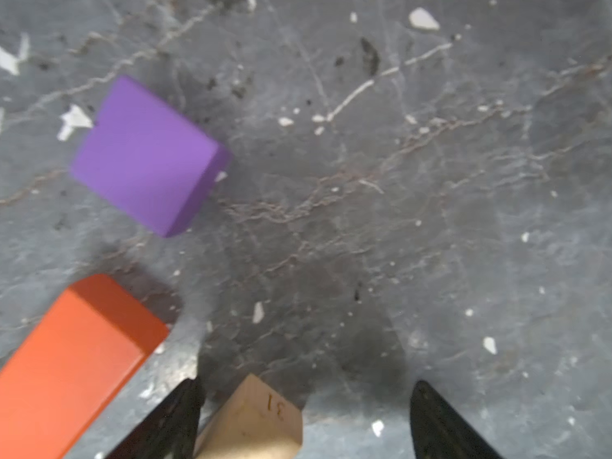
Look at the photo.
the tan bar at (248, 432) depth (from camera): 8cm.
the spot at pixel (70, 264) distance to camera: 9cm.
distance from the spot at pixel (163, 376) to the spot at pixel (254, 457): 4cm.
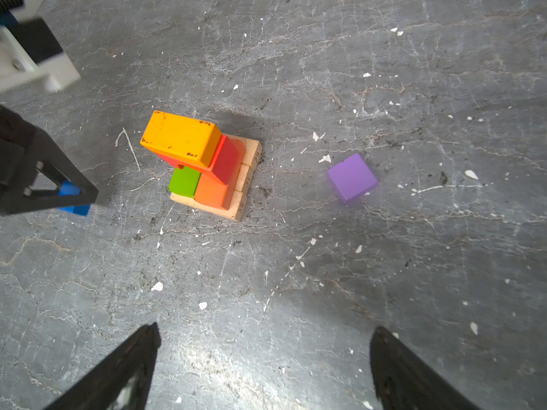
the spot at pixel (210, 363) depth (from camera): 19cm.
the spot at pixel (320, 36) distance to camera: 25cm.
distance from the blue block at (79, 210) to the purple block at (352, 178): 27cm.
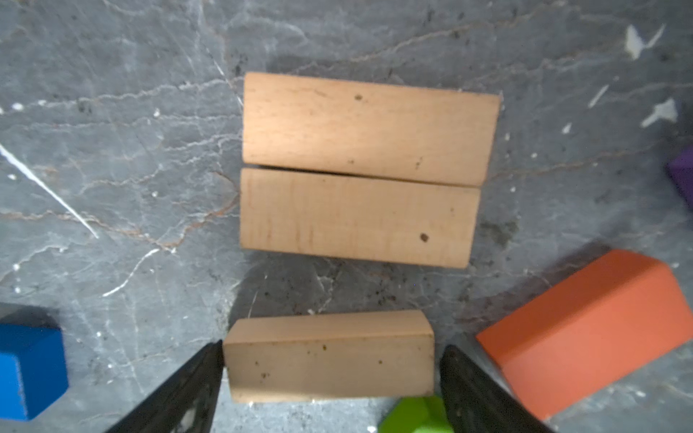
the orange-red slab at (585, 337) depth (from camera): 8cm.
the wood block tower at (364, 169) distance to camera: 7cm.
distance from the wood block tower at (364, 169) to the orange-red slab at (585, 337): 9cm.
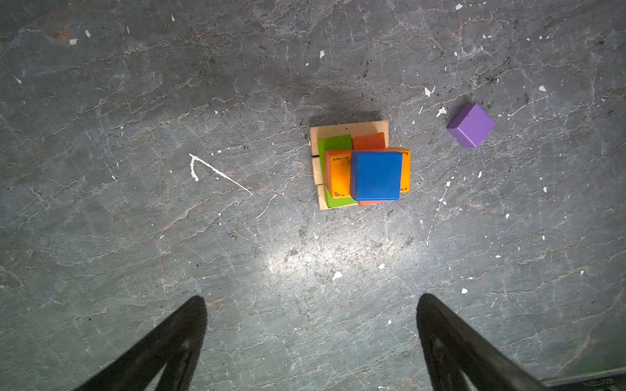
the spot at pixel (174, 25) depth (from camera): 19cm.
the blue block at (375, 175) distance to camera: 14cm.
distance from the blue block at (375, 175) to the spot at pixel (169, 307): 26cm.
